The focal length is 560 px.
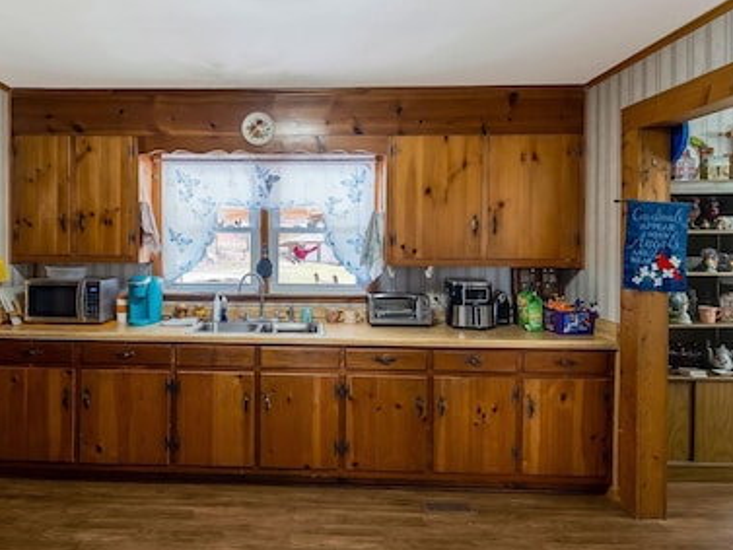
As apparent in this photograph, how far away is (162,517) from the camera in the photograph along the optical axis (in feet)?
9.29

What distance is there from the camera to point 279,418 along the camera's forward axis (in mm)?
3270

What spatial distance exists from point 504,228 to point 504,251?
0.15 metres

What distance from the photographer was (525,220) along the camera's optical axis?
12.2 feet

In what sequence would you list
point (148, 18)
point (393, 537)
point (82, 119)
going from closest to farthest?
point (148, 18)
point (393, 537)
point (82, 119)

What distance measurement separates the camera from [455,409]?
337cm

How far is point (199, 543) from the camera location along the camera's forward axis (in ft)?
8.60

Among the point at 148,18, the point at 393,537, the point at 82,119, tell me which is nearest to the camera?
the point at 148,18

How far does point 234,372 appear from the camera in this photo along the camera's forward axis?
10.6 feet

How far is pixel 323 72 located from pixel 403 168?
794 mm

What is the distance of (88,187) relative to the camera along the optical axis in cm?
339

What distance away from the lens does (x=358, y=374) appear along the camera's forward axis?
10.9ft

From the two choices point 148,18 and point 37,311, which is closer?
point 148,18

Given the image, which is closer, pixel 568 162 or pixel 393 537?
pixel 393 537

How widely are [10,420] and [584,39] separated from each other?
3805 mm

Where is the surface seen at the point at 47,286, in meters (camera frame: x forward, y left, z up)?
(3.27, 2.04, -0.08)

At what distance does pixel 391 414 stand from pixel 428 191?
1.41m

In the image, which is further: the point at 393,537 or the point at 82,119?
the point at 82,119

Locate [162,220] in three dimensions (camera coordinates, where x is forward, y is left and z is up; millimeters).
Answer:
(3761, 1461, 389)

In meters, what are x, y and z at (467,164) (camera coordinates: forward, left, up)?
(3.64, -0.61, 0.71)

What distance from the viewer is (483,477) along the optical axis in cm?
342

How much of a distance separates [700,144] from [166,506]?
388 centimetres

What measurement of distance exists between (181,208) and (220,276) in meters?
0.56
